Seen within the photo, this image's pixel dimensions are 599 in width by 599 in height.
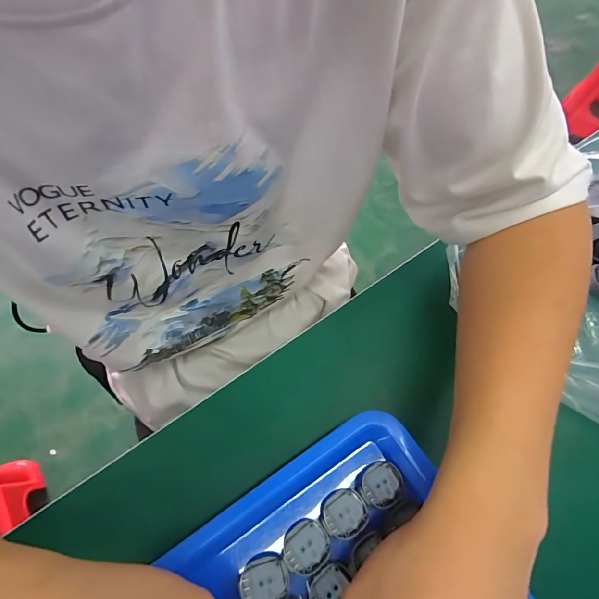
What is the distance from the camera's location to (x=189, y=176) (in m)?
0.224

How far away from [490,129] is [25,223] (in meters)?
0.263

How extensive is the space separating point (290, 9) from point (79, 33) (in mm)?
97

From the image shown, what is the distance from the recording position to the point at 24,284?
9.96 inches

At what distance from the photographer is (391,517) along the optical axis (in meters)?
0.233

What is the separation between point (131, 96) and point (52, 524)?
26.0 centimetres

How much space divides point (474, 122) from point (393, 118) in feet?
0.152

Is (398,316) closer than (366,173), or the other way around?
(366,173)

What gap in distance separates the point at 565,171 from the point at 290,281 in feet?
0.737

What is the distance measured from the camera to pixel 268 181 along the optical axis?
0.872 feet

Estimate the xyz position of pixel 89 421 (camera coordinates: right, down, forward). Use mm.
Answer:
(-534, 310, 961)

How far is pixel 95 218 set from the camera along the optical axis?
235 mm

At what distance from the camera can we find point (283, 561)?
0.731 feet

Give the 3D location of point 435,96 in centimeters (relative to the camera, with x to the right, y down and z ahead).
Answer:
(7.7, -11.4, 21.3)

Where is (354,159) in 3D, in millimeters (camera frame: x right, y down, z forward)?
(37, -95, 257)

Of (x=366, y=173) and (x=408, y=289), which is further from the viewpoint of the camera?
(x=408, y=289)

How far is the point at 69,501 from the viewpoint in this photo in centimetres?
25.4

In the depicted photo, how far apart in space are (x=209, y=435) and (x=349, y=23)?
0.951ft

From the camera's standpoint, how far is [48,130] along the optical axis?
0.175 metres

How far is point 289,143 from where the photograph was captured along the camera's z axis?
251 mm

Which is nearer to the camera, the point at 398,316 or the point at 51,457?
the point at 398,316

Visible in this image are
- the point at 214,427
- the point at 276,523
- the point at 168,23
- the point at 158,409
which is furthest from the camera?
the point at 158,409

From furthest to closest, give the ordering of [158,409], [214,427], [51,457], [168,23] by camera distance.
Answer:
[51,457]
[158,409]
[214,427]
[168,23]
